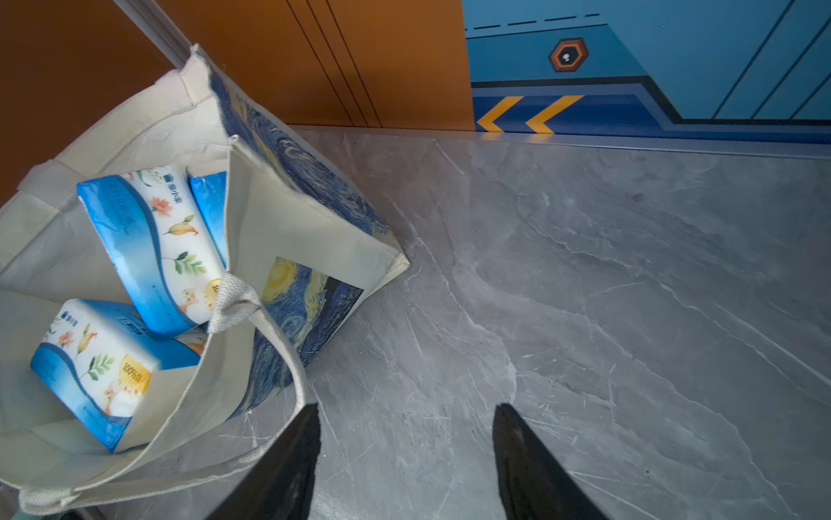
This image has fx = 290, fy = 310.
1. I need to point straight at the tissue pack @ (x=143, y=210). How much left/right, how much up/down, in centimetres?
The move is 21.6 cm left and 1.2 cm up.
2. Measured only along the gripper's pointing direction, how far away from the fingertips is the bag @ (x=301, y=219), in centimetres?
Around 18.9 cm forward.
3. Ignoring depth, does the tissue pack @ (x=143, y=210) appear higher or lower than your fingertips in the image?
In the image, the tissue pack @ (x=143, y=210) appears higher than the fingertips.
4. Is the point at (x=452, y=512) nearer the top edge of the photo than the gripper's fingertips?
No.
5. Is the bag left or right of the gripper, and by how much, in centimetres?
Something like 9.9 cm left.
